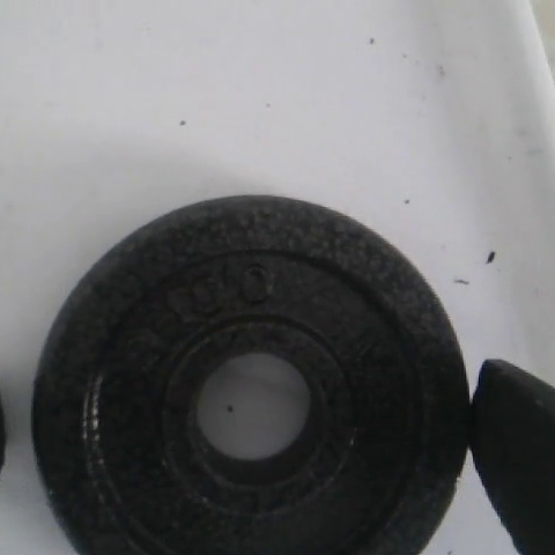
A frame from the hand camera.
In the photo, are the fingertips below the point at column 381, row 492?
no
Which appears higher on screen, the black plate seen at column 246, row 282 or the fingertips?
the black plate seen at column 246, row 282
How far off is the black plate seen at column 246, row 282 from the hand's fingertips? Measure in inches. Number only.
1.1
